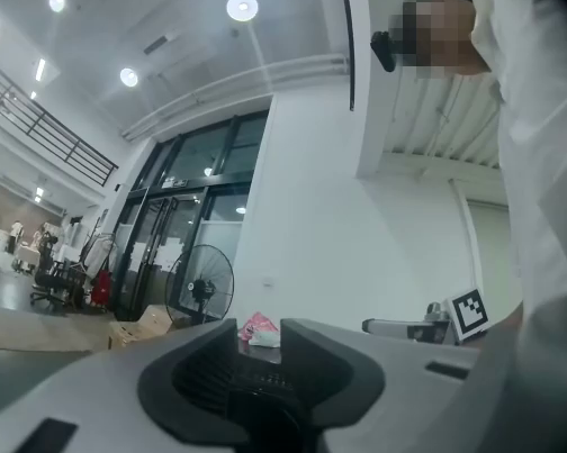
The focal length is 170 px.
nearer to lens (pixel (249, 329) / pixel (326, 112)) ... pixel (249, 329)
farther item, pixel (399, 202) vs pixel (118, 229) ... pixel (118, 229)
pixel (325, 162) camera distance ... 1.94 m
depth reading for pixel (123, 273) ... 2.32 m
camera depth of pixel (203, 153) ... 3.30 m
